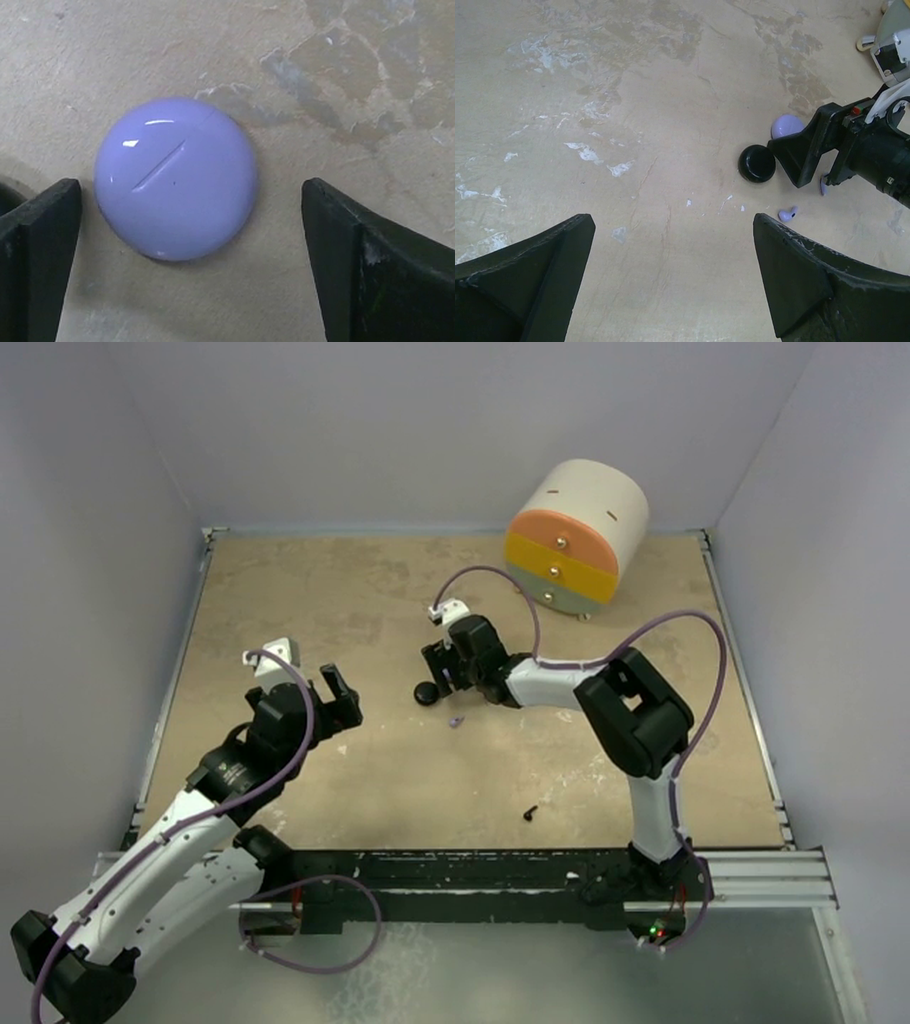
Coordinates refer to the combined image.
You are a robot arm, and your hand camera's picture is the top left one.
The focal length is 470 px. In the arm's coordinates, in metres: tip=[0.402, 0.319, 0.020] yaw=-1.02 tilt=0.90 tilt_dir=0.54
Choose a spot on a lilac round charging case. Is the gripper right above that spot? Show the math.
Lilac round charging case: at (176, 178)
Going straight down, the gripper lands at: (190, 188)
Error right in the picture: about -0.005 m
Error up in the picture: about 0.004 m
Picture right, in the arm's axes = (cos(yaw), sin(yaw)) = (cos(-1.02), sin(-1.02)) = (0.523, -0.852)
Picture up, in the arm's axes = (-sin(yaw), cos(yaw)) = (0.852, 0.523)
Move = error right * picture right + error up * picture up = -0.005 * (0.523, -0.852) + 0.004 * (0.852, 0.523) = (0.001, 0.006) m
Target = tip + move = (0.402, 0.319) + (0.001, 0.006) = (0.403, 0.325) m
Length of the move = sqrt(0.001^2 + 0.006^2) = 0.006 m
Lined up (within 0.02 m)? 0.006 < 0.02, so yes
